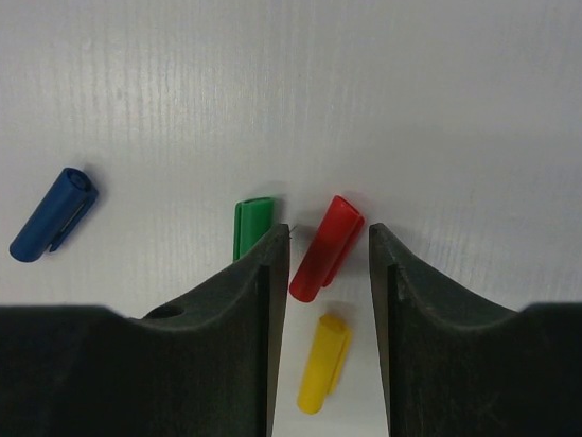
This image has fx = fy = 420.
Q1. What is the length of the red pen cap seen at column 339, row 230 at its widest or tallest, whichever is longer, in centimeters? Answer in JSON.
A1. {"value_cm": 4.2}

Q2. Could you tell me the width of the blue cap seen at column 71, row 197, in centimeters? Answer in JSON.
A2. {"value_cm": 1.5}

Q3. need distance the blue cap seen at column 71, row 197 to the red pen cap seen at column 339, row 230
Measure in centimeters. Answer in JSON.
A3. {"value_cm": 9.8}

